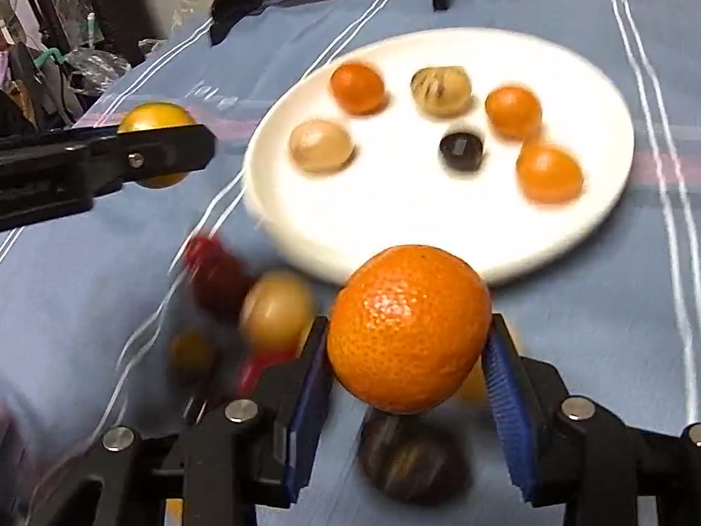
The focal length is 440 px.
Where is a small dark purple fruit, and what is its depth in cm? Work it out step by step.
Pixel: (462, 149)
Endpoints: (440, 151), (483, 151)
Apparent size = 483 - 440 = 43 px
True size ≈ 2.7 cm
Depth = focal length * true size / apparent size = 440 * 2.7 / 43 = 27.6 cm
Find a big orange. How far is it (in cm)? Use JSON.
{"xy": [411, 318], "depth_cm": 10.0}
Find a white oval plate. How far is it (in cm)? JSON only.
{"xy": [395, 193], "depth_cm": 27.4}
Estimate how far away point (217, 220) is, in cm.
29.0
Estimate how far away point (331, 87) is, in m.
0.324
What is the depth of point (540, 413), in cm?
7.7
